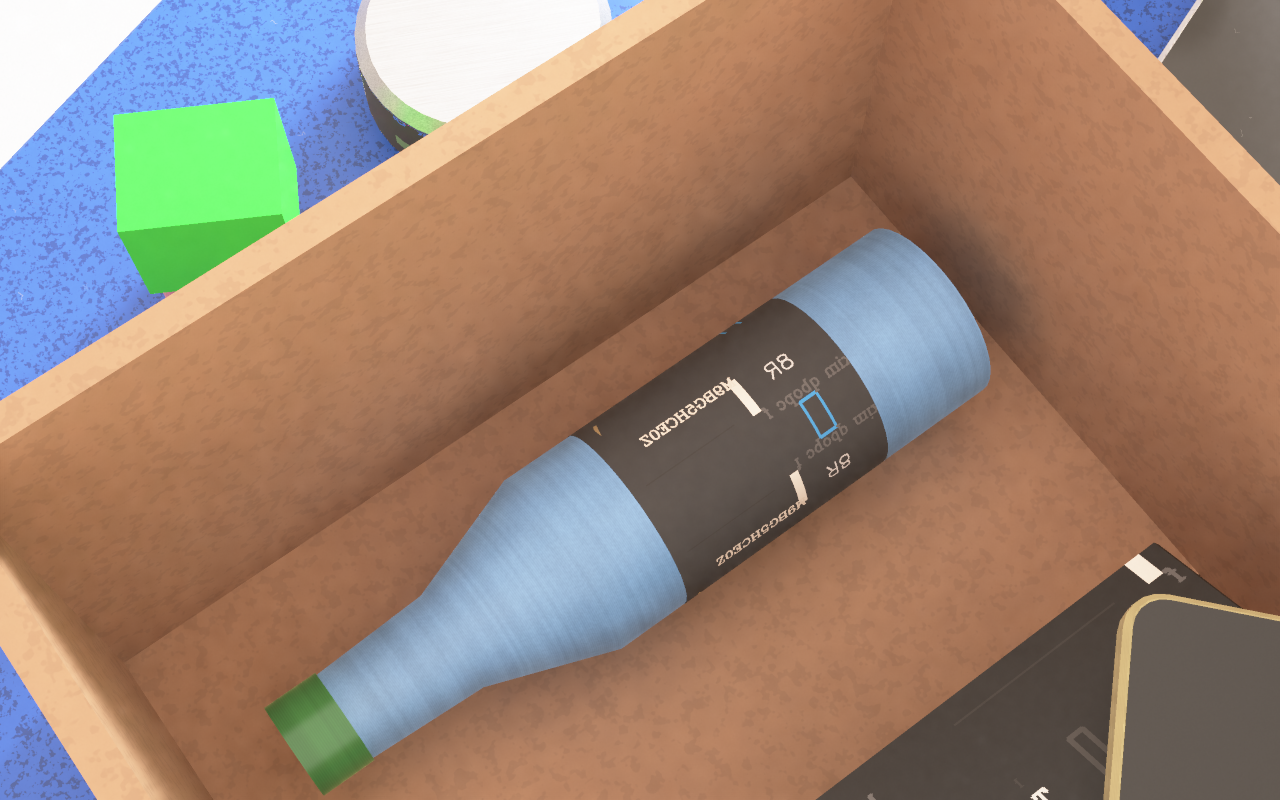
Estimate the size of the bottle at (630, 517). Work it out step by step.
Real size ≈ 23.1 cm
Edge pixels: (292, 750), (958, 292)
Size in the image = √((958 - 292)² + (750 - 292)²) = 808 px
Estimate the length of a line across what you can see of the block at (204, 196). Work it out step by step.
Real size ≈ 5.5 cm
Edge pixels: (116, 206), (297, 186)
Size in the image = √((297 - 116)² + (206 - 186)²) = 182 px
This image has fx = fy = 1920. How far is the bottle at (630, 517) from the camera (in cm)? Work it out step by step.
Distance from the camera = focal length × real size / size in the image = 1920 × 23.1 / 808 = 54.9 cm
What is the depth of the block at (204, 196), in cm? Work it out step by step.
Distance from the camera = focal length × real size / size in the image = 1920 × 5.5 / 182 = 58.0 cm
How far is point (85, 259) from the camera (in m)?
0.64
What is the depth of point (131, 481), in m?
0.49
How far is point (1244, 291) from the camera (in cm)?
48.0
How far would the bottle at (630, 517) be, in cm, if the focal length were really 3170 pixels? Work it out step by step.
Distance from the camera = focal length × real size / size in the image = 3170 × 23.1 / 808 = 90.6 cm
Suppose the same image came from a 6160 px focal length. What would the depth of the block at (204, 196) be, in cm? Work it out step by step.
Distance from the camera = focal length × real size / size in the image = 6160 × 5.5 / 182 = 186.2 cm
